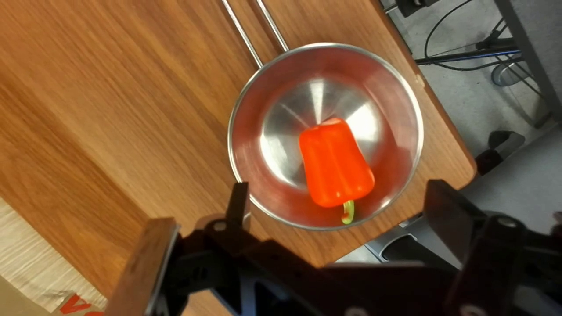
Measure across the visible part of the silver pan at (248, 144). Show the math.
Actual size ≈ 13.0 cm
Opposite edges: (230, 117), (419, 109)
Size in pixels = sqrt((419 - 230)^2 + (117 - 109)^2) = 189 px
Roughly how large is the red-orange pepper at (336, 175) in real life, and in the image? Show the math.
Actual size ≈ 6.9 cm
Opposite edges: (312, 127), (354, 209)
Size in pixels = sqrt((354 - 312)^2 + (209 - 127)^2) = 92 px
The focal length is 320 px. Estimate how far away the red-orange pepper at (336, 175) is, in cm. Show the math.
Distance from the camera = focal length * actual size / size in pixels = 320 * 6.9 / 92 = 24.0 cm
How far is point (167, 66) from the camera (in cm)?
24.9
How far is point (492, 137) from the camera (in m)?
1.003
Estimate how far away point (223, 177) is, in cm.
27.8
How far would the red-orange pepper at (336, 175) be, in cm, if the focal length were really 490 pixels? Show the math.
Distance from the camera = focal length * actual size / size in pixels = 490 * 6.9 / 92 = 36.8 cm
